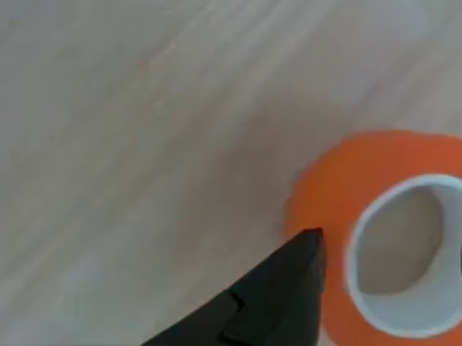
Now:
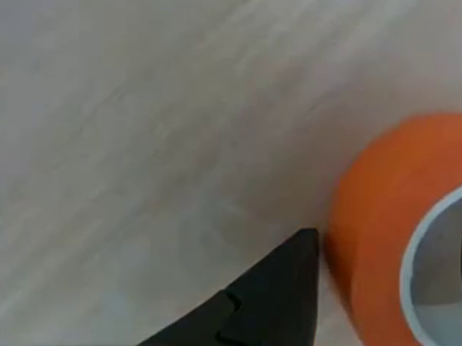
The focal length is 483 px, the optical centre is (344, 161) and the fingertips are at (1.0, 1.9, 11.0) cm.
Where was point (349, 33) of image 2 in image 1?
[258, 66]
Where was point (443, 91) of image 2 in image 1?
[343, 109]
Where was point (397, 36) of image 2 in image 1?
[298, 66]
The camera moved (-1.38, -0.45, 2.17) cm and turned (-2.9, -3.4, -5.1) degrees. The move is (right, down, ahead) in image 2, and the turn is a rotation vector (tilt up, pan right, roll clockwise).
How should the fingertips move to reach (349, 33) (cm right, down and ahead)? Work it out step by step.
Same point in image 1: (258, 66)
Lens distortion: small
Corrected for the turn = (258, 66) rotated by (2.9, 3.4, 5.1) degrees = (296, 35)
Disparity in x = 296 − 349 = -53 px
Pixels from centre = 296 − 344 = -48 px
Depth = (focal length × move right − pixels from centre × move ahead) ÷ disparity = (483 × (-1.38) − (-48) × 2.17) ÷ (-53) = (-666.54 − (-104.16)) ÷ (-53) = -562.38 ÷ (-53) = 10.6 cm
Right of the camera = (x − centre x) × depth ÷ focal length = (349 − 344) × 10.6 ÷ 483 = 0.1 cm
Down from the camera = (y − centre y) × depth ÷ focal length = (33 − 161) × 10.6 ÷ 483 = -2.8 cm
From the fingertips = (right, down, depth) − fingertips = (0.1, -2.8, 10.6) − (1.0, 1.9, 11.0) = (-0.9, -4.7, -0.4) cm
Is that point where the fingertips would close? no
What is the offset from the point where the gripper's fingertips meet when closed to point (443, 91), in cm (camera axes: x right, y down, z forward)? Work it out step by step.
Same point in image 1: (343, 109)
Lens distortion: small
Corrected for the turn = (343, 109) rotated by (2.9, 3.4, 5.1) degrees = (378, 85)
Disparity in x = 378 − 443 = -65 px
Pixels from centre = 378 − 344 = 34 px
Depth = (focal length × move right − pixels from centre × move ahead) ÷ disparity = (483 × (-1.38) − 34 × 2.17) ÷ (-65) = (-666.54 − 73.78) ÷ (-65) = -740.32 ÷ (-65) = 11.4 cm
Right of the camera = (x − centre x) × depth ÷ focal length = (443 − 344) × 11.4 ÷ 483 = 2.3 cm
Down from the camera = (y − centre y) × depth ÷ focal length = (91 − 161) × 11.4 ÷ 483 = -1.7 cm
From the fingertips = (right, down, depth) − fingertips = (2.3, -1.7, 11.4) − (1.0, 1.9, 11.0) = (1.3, -3.6, 0.4) cm
Is that point where the fingertips would close? no
